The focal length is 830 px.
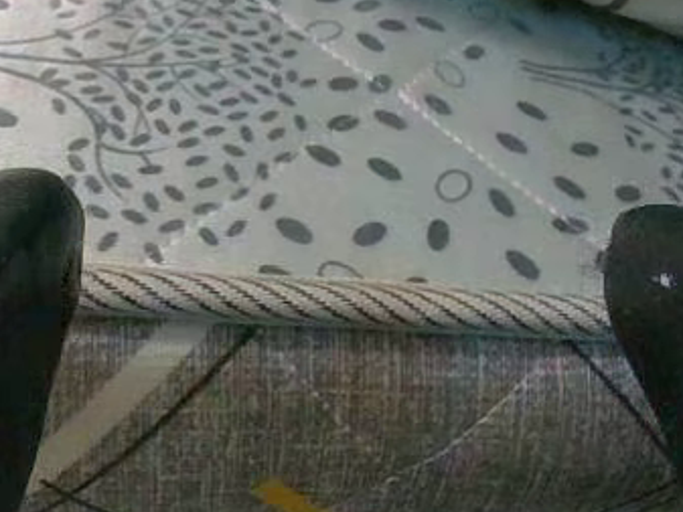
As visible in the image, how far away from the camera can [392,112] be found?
0.686 ft

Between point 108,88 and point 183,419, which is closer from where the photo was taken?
point 183,419

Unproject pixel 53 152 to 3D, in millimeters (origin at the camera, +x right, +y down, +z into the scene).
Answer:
(-62, -22, 176)

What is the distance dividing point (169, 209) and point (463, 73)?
0.095 m

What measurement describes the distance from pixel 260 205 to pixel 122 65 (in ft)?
0.174

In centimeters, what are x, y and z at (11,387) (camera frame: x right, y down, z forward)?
(-3.1, 1.2, 7.8)

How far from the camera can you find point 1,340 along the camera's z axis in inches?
2.89

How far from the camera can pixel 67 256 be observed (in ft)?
0.307

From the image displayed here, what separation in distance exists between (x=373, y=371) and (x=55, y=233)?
0.095m

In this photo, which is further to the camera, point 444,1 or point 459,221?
point 444,1

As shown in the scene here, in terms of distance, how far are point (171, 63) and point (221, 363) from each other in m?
0.080

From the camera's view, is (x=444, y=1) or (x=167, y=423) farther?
(x=444, y=1)

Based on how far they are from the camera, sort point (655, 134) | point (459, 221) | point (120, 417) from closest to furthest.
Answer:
point (120, 417) < point (459, 221) < point (655, 134)

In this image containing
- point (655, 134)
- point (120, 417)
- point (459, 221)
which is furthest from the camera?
point (655, 134)

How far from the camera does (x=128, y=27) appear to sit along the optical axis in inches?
8.11

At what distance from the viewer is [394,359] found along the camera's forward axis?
0.172m

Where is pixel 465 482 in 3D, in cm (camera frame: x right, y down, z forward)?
(2.7, 4.9, 18.8)

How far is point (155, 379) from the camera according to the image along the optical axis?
0.162 m

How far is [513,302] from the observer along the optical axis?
178 mm

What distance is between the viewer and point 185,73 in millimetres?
200

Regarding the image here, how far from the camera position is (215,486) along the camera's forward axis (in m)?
0.178

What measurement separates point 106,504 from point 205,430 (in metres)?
0.028

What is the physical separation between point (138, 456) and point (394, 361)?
55 millimetres
